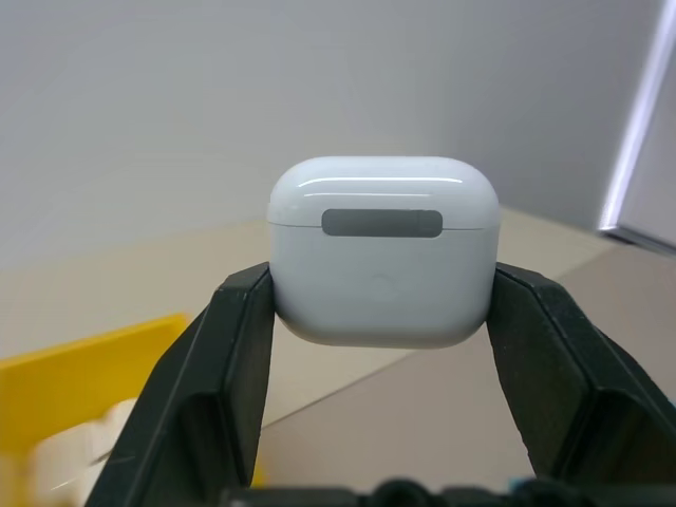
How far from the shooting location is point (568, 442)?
0.064m

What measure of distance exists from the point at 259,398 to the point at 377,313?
29 millimetres

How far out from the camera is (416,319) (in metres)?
0.088

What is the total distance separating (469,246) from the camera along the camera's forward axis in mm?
84

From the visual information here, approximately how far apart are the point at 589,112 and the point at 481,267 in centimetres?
99.1

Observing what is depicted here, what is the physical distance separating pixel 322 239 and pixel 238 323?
25mm

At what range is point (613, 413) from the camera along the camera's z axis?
0.060m

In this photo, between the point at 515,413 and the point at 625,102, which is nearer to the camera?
the point at 515,413

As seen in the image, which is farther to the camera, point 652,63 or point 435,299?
point 652,63

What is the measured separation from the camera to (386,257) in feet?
0.280

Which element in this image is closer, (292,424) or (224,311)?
(224,311)

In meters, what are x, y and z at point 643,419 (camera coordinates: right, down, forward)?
(0.043, 0.023, 0.058)

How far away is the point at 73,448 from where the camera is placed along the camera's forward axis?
0.790 ft

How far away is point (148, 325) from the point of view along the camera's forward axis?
0.914 feet

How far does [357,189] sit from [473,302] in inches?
1.33

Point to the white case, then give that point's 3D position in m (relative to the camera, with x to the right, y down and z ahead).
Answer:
[382, 252], at (0.009, -0.001, 0.085)

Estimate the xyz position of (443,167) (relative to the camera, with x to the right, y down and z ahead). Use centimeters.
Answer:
(2.2, -1.8, 8.5)

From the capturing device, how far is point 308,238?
0.086 meters
